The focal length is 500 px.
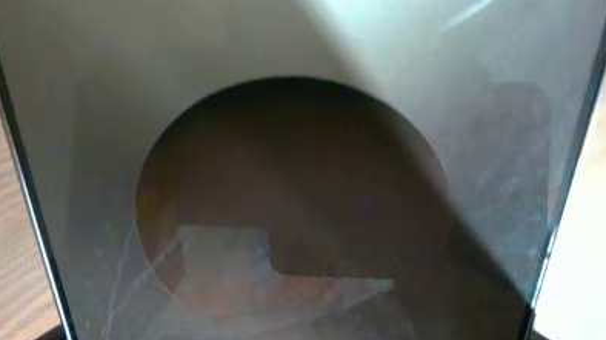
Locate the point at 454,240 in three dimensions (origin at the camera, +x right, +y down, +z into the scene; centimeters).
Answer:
(2.4, 1.1, 7.8)

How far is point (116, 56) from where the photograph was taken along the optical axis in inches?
2.59

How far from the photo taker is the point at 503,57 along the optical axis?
2.68 inches

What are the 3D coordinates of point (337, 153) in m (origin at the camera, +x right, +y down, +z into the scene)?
(0.005, -0.002, 0.073)

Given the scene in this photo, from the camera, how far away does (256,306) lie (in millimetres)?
85

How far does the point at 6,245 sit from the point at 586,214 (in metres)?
0.852

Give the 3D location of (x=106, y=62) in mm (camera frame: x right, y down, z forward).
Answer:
(-26, -14, 66)

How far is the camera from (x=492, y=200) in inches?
2.96

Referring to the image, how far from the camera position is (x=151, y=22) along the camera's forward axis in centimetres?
6.4

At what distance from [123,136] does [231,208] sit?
19 mm

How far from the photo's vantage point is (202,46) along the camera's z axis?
66 millimetres

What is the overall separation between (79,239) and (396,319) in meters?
0.054

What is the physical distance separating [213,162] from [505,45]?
0.043m

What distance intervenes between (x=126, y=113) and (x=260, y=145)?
0.019 metres

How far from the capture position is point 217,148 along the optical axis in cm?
7.2

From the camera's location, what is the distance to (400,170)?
0.074 meters

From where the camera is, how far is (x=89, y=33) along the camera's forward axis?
2.54 inches
